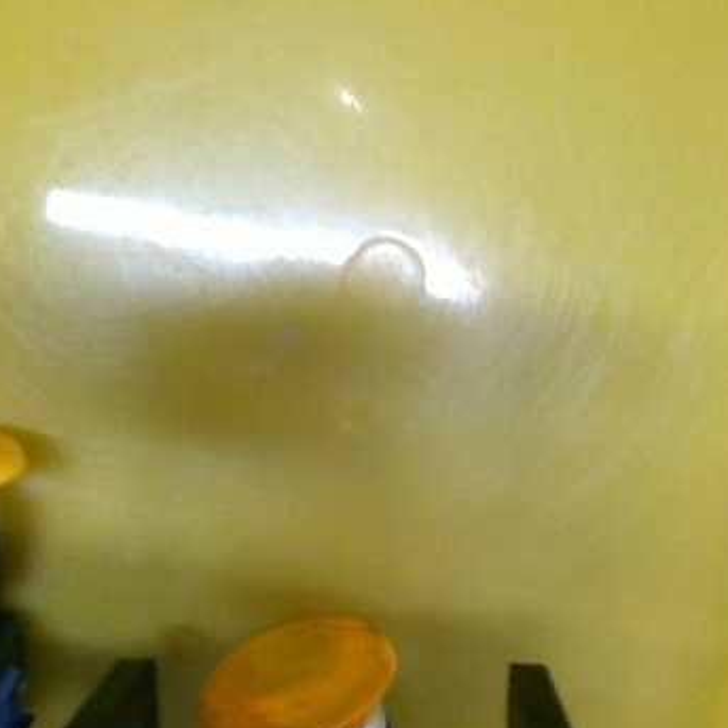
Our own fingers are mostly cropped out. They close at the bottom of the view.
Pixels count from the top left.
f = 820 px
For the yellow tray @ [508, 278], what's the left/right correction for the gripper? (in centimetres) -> Right: 3.6 centimetres
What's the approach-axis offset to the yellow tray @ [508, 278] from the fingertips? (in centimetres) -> Approx. 1.7 centimetres
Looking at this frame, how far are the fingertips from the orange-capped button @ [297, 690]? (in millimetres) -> Approx. 13 millimetres
